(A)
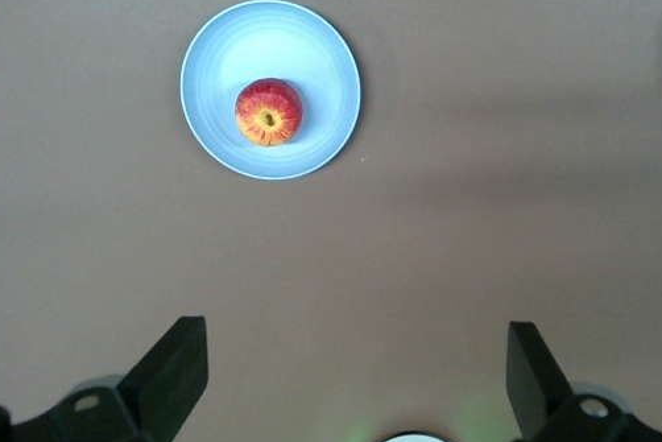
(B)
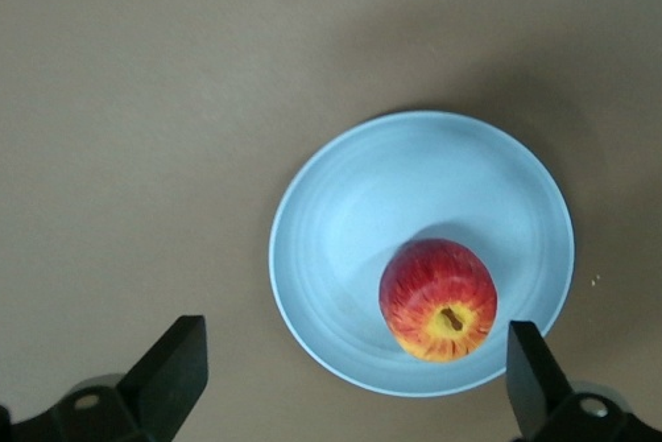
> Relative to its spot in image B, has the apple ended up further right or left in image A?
left
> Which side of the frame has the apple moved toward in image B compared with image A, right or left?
right
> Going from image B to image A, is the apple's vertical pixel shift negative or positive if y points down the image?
negative
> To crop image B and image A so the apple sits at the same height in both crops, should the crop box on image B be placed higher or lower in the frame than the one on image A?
lower
